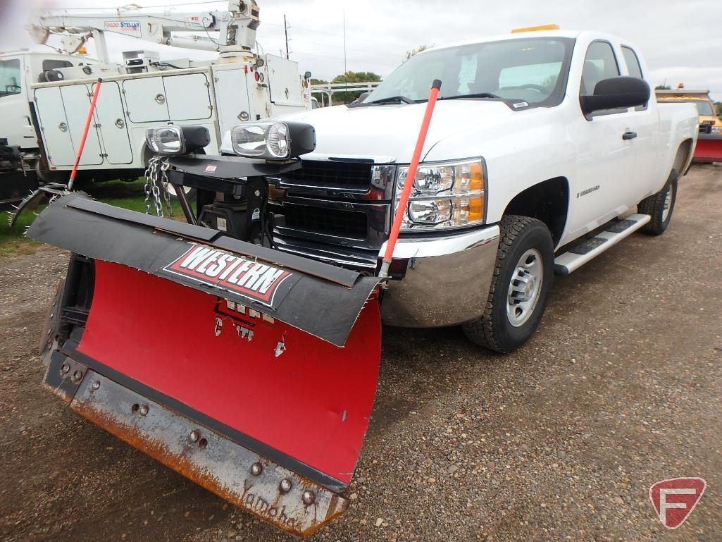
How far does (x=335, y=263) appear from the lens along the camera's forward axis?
2498 mm

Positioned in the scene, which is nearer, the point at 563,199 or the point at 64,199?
the point at 64,199

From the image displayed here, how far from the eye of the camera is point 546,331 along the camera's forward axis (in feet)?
11.1

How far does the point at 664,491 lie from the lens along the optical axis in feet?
6.40

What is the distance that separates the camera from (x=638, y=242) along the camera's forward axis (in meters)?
5.51

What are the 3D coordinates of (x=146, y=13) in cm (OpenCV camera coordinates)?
(-408, -490, 912)

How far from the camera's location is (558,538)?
5.77 feet

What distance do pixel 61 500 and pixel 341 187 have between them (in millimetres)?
1847

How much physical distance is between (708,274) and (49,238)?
514cm

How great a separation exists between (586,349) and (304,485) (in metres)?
2.23

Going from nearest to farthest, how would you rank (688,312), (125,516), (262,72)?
(125,516) → (688,312) → (262,72)

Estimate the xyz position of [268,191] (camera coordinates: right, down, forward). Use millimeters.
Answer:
(-526, -454, 2736)

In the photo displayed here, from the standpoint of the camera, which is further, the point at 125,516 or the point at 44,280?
the point at 44,280

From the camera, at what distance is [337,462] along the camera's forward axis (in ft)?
5.59

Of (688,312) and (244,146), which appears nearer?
(244,146)

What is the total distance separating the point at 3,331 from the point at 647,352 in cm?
444

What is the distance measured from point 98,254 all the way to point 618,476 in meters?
2.38

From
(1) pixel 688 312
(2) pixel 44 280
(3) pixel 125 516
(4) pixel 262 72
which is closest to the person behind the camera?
(3) pixel 125 516

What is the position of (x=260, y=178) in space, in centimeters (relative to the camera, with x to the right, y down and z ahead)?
(-52, -48, 249)

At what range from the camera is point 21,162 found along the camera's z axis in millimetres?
6359

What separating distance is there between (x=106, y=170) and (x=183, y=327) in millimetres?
7706

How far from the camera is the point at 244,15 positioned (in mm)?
8469

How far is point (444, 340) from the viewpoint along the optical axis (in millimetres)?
3221
